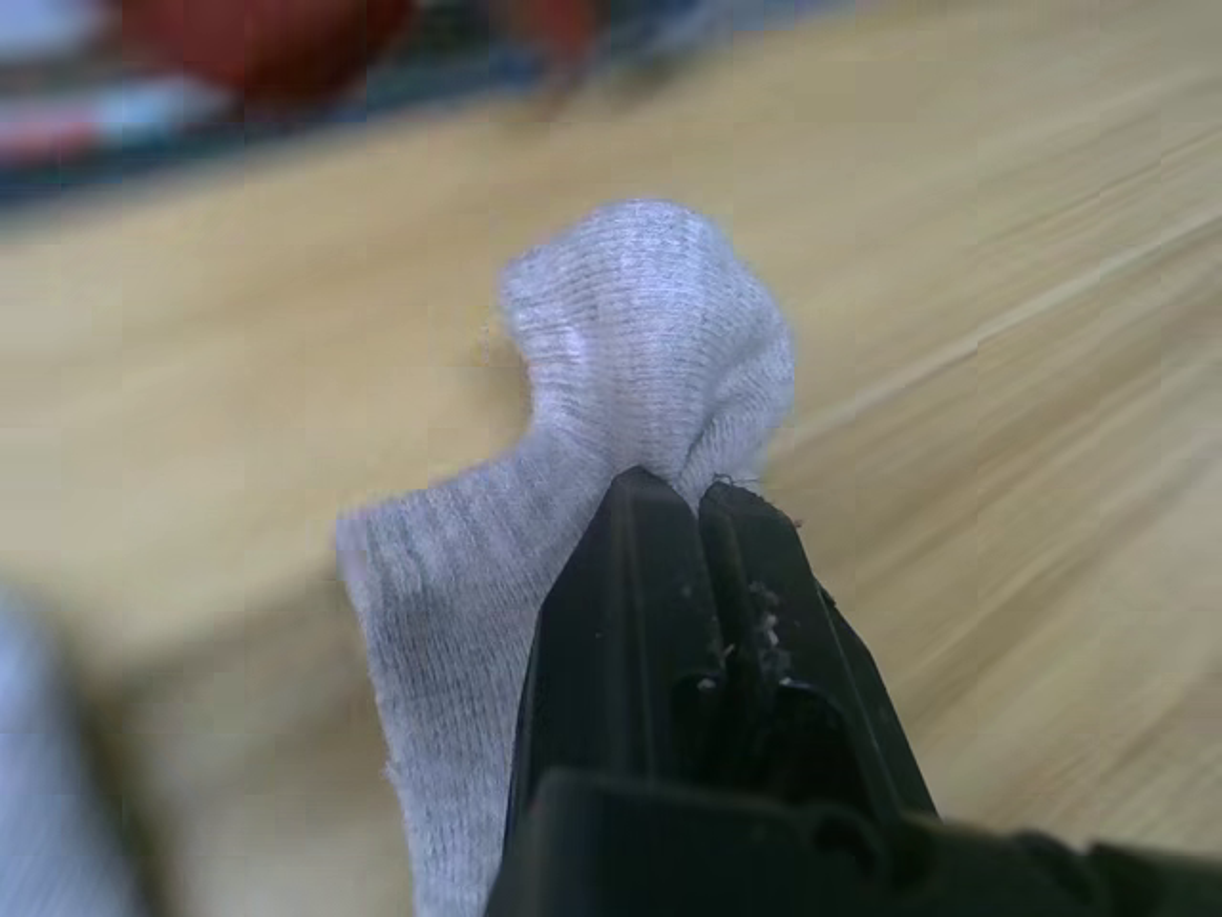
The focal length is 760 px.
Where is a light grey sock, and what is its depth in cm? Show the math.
Pixel: (652, 339)
Opposite edges: (389, 750), (717, 230)
Size in pixels = sqrt((717 - 389)^2 + (750 - 230)^2) = 615 px
Real size: about 8.1 cm
Depth = focal length * real size / size in pixels = 760 * 8.1 / 615 = 10.0 cm
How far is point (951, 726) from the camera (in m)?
0.139
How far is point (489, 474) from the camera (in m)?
0.104
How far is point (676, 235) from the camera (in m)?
0.103
